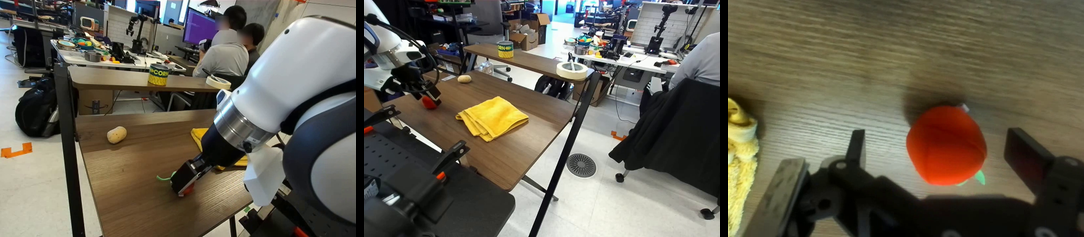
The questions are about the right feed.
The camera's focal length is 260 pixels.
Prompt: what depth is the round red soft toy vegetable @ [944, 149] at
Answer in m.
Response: about 0.148 m

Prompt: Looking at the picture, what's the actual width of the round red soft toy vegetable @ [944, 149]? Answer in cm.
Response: about 4.8 cm

